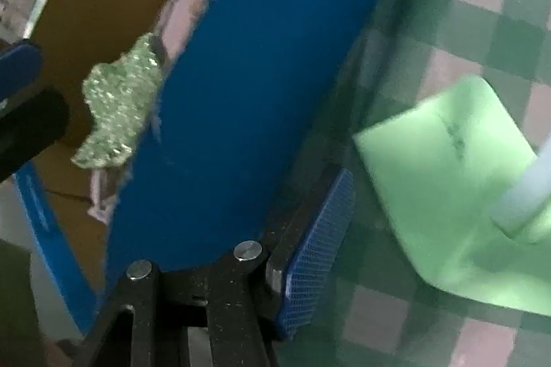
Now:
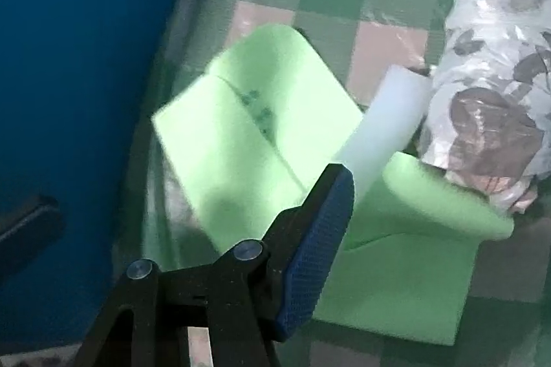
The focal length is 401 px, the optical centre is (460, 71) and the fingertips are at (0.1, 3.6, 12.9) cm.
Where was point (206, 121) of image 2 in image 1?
[412, 144]
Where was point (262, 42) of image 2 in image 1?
[466, 88]
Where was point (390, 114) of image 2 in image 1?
out of view
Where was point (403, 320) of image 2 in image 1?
[540, 301]
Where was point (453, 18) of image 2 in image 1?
out of view
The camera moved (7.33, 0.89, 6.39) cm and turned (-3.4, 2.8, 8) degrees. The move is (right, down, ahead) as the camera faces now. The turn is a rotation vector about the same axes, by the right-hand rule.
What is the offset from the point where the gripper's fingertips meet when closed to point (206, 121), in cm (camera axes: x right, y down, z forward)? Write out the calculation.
In image 1: (412, 144)
Lens distortion: too large to triangulate
Depth ≈ 13.5 cm
Right of the camera ≈ -10.1 cm
Down from the camera ≈ 2.0 cm
Offset = (right, down, depth) − fingertips = (-10.1, 2.0, 13.5) − (0.1, 3.6, 12.9) = (-10.2, -1.6, 0.6) cm
If I closed now, would that point be between the fingertips? no
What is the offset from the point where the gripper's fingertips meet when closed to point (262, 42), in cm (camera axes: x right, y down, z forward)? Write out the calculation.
In image 1: (466, 88)
Lens distortion: too large to triangulate
Depth ≈ 15.0 cm
Right of the camera ≈ -8.1 cm
Down from the camera ≈ -1.2 cm
Offset = (right, down, depth) − fingertips = (-8.1, -1.2, 15.0) − (0.1, 3.6, 12.9) = (-8.2, -4.8, 2.1) cm
If I closed now, would that point be between the fingertips? no
